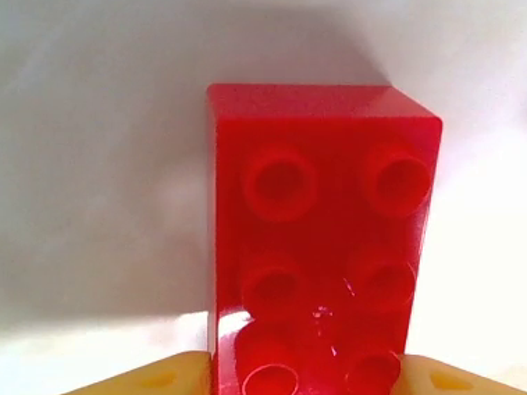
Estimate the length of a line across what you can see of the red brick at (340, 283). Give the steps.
Real span ≈ 3.0 cm
Edge pixels: (214, 283), (415, 283)
Span in pixels = 415 − 214 = 201 px
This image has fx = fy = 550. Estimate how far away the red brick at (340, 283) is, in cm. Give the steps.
Distance from the camera = focal length × real span ÷ span in pixels = 550 × 3.0 ÷ 201 = 8.2 cm
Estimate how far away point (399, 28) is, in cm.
8.9
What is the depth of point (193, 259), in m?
0.099
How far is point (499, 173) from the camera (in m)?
0.103
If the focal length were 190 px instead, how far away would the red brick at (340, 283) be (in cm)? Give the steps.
Distance from the camera = focal length × real span ÷ span in pixels = 190 × 3.0 ÷ 201 = 2.8 cm
